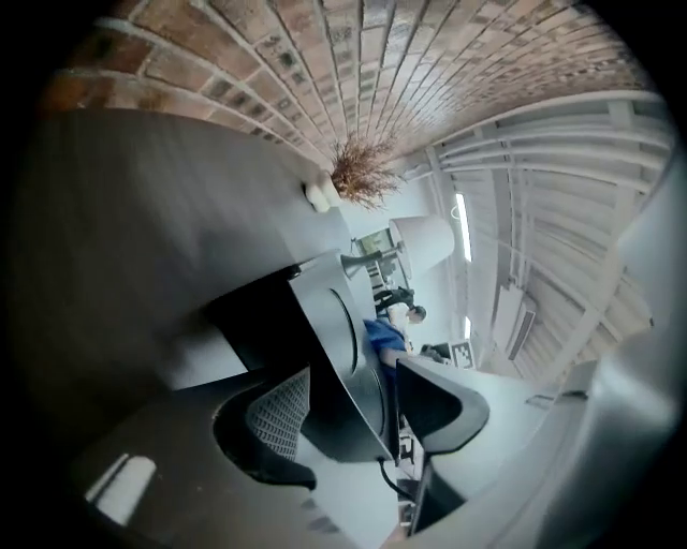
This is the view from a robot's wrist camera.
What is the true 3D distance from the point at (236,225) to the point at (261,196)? Best guess: 8.8 centimeters.
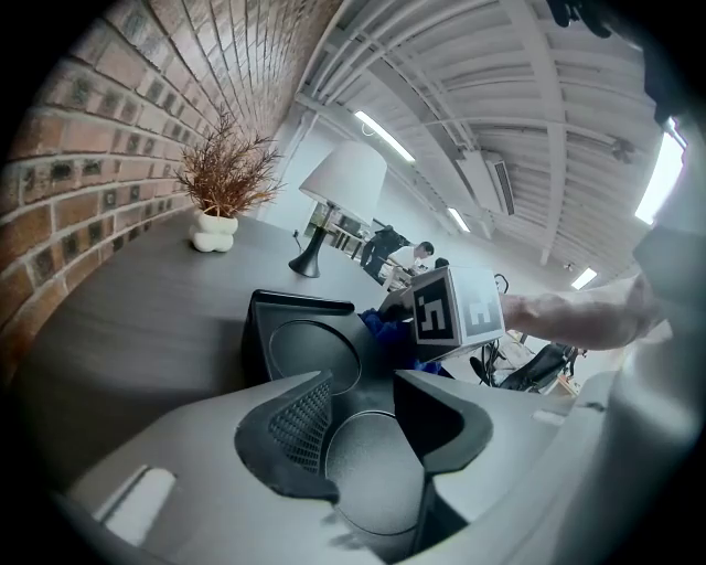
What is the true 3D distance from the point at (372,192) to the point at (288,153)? Best guess: 338.1 centimeters.
